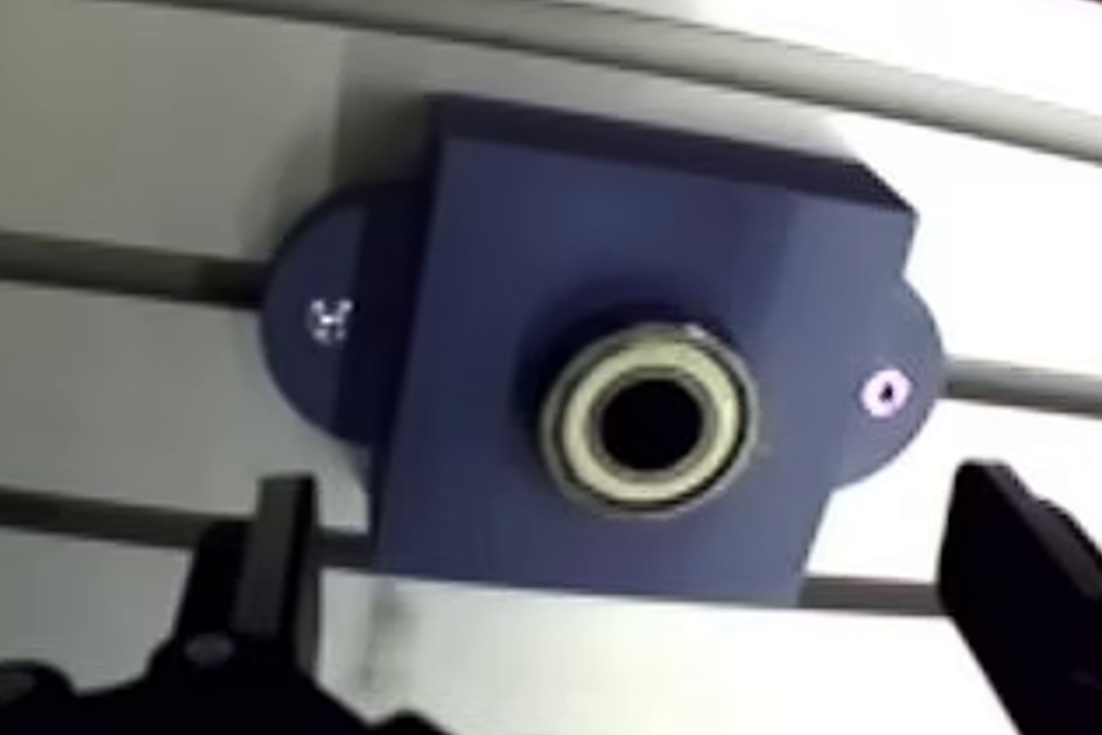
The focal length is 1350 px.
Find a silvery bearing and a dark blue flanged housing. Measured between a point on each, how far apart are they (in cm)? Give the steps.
Silvery bearing: at (652, 421), depth ≈ 20.4 cm
Dark blue flanged housing: at (467, 313), depth ≈ 19.8 cm
Offset across the image ≈ 3.3 cm
Depth offset = 20.4 − 19.8 = 0.6 cm
Straight-line distance = √(offset across the image² + depth offset²) = √(3.3² + 0.6²) = 3.4 cm
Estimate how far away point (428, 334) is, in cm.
19.9
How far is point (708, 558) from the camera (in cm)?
21.9
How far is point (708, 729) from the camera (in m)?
0.270
